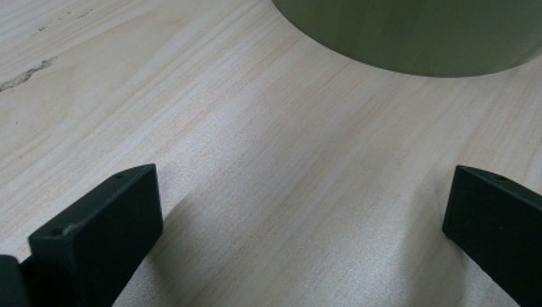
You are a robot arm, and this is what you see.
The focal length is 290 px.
What's the spatial distance between the surface at (181, 241) and the surface at (499, 116)? (Unit: inches) Return JSON.
=> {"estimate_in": 5.1}
What's the spatial distance between the surface at (31, 302) and the surface at (483, 98)? (Unit: inches) Return JSON.
=> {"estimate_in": 6.0}
What's the spatial distance between the surface at (362, 183) and the surface at (498, 198)? (Unit: inches) Return JSON.
=> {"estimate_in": 1.6}
